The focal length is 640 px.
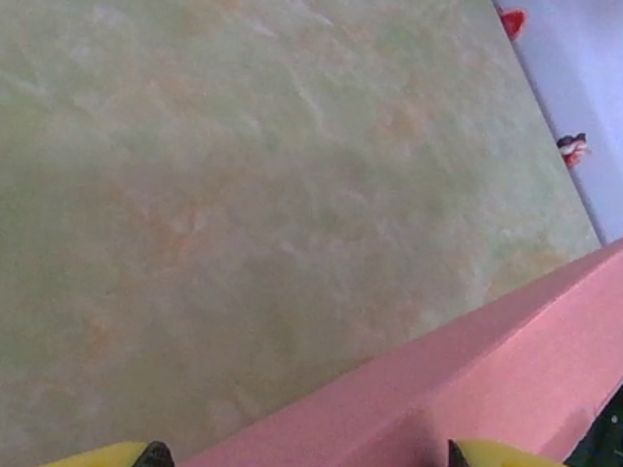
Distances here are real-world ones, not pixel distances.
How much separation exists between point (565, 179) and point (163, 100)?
18.86 inches

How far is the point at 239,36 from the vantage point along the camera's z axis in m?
0.325

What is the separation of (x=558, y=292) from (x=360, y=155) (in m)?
0.214

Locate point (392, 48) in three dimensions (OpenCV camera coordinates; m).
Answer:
(0.058, -0.132, 0.457)

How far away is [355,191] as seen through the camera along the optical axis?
347mm

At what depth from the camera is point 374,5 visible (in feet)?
1.520

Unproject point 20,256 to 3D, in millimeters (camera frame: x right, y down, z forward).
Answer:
(-90, 7, 193)

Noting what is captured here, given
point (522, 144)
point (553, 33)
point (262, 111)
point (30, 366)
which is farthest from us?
point (553, 33)

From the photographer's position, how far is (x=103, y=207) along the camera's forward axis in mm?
223

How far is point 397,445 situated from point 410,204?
300 mm

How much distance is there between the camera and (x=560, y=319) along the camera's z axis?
15.1 cm

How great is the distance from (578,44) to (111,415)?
716mm

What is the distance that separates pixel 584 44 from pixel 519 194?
1.039ft

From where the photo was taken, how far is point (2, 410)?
17.2 cm

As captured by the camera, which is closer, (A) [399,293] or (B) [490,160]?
(A) [399,293]

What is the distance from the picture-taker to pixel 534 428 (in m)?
0.123

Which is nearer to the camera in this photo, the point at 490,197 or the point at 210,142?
the point at 210,142

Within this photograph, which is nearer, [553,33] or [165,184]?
[165,184]

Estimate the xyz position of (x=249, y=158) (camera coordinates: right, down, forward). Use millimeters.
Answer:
(-28, -34, 293)

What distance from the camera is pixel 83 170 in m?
0.223

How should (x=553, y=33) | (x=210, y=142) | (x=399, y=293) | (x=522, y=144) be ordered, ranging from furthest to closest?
1. (x=553, y=33)
2. (x=522, y=144)
3. (x=399, y=293)
4. (x=210, y=142)

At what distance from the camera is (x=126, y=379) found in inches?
7.99

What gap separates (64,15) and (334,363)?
18.0 cm
